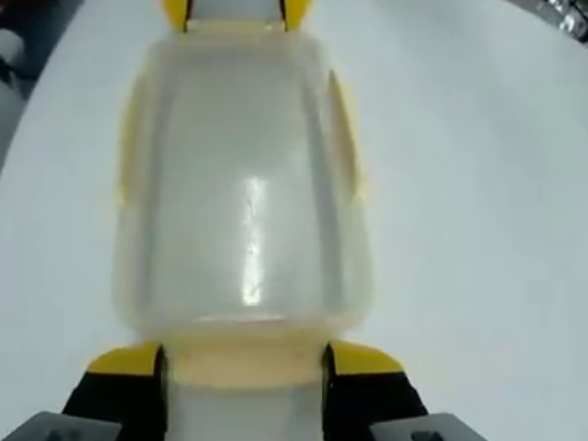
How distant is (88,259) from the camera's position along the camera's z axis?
155 millimetres

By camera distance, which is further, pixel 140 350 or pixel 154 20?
pixel 154 20

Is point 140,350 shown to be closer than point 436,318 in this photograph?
Yes

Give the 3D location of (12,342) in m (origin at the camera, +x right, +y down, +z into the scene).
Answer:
(-0.162, 0.080, 0.127)

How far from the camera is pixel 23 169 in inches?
6.40

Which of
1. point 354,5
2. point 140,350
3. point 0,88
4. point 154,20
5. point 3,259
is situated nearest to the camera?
point 140,350

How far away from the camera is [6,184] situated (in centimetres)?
15.6

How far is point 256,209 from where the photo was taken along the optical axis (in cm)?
16.7

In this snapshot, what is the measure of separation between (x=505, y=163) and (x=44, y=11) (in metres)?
0.691

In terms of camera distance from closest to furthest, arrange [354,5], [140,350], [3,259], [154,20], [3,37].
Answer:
[140,350] → [3,259] → [154,20] → [354,5] → [3,37]

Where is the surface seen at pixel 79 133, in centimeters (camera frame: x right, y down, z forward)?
(-14.5, -5.8, 17.9)

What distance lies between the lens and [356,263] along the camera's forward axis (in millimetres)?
178

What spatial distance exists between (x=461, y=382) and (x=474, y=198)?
0.126 meters

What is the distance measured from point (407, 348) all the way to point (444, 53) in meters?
0.266

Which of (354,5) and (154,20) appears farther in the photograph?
(354,5)

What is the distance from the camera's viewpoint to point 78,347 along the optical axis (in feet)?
0.452

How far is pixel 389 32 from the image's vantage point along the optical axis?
0.260m

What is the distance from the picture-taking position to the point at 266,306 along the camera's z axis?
0.491ft

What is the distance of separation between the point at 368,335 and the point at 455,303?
0.205 feet

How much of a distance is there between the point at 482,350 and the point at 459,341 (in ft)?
0.074

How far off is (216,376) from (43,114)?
220mm

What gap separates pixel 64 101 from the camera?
0.185 m

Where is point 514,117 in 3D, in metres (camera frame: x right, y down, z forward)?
(0.222, -0.092, 0.252)
